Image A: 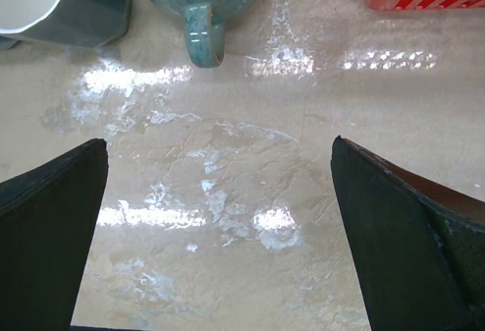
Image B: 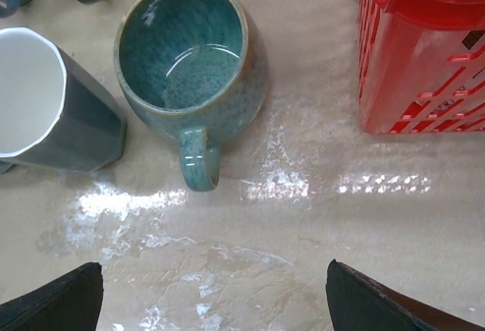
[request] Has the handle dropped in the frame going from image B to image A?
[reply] no
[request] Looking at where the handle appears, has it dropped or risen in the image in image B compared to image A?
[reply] dropped
